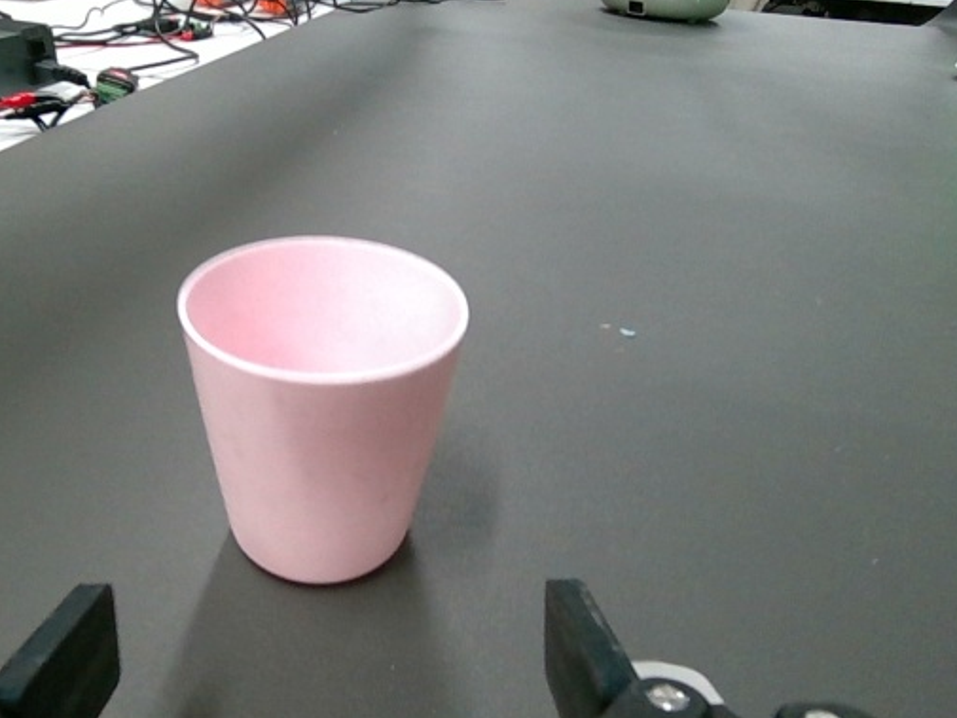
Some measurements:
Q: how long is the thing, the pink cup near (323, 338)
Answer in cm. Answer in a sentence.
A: From one end to the other, the pink cup near (323, 338) is roughly 10.1 cm.
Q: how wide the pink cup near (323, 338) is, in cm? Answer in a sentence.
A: The true width of the pink cup near (323, 338) is 6.5 cm.
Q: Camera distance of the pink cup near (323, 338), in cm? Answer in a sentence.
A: In camera coordinates, the pink cup near (323, 338) has a depth of 23.0 cm.
